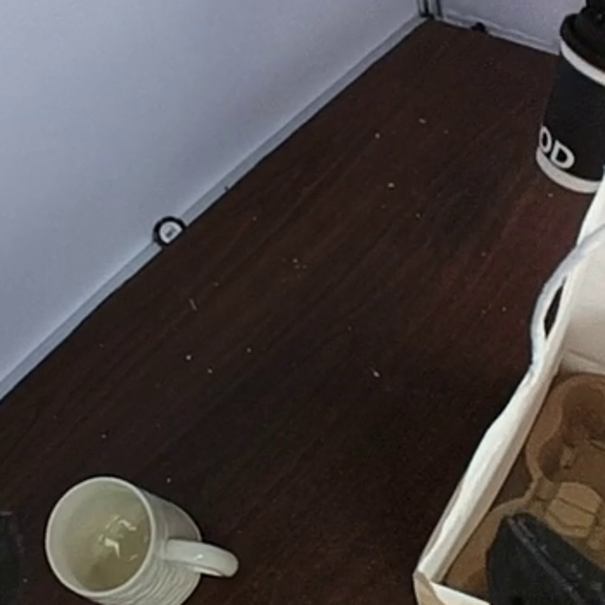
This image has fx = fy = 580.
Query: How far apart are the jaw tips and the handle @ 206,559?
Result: Straight-line range from the fingertips to the handle @ 206,559: 305 mm.
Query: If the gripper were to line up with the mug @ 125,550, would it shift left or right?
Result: Aligning the TCP with the mug @ 125,550 requires a shift to the left.
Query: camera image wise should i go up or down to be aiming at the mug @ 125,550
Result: To face the mug @ 125,550 head-on, the arm should shift in its camera frame down.
